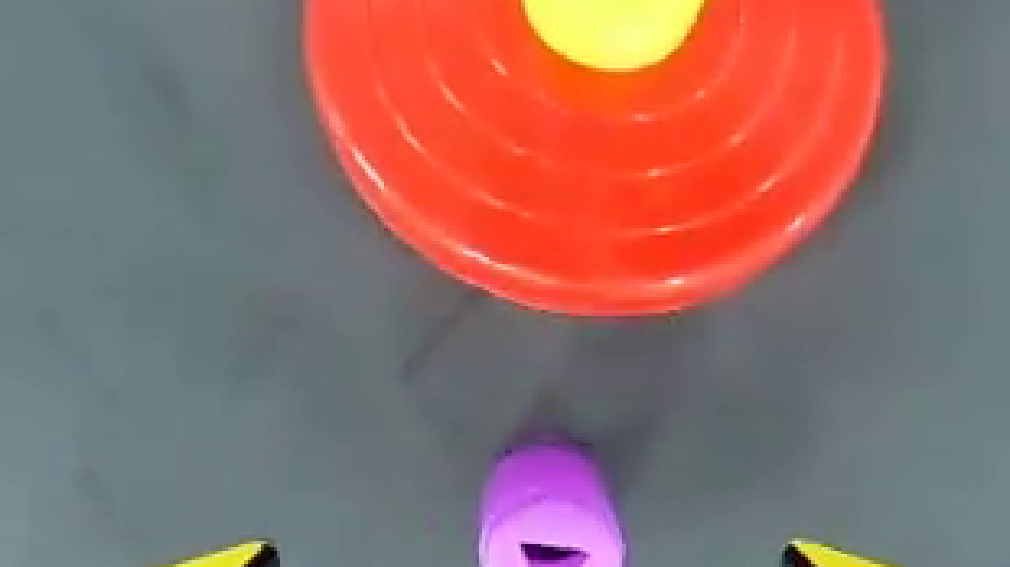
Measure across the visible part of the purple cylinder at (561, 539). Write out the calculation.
Physical span ≈ 2.9 cm
Endpoints: (480, 539), (620, 539)
Span in the image = 620 − 480 = 140 px
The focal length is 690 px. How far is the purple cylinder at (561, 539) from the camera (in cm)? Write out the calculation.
Distance = focal length × physical span / span in the image = 690 × 2.9 / 140 = 14.3 cm
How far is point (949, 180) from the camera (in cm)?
19.9
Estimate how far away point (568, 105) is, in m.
0.168
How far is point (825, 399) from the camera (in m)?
0.196
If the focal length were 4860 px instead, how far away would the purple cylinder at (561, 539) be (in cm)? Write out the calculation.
Distance = focal length × physical span / span in the image = 4860 × 2.9 / 140 = 100.7 cm
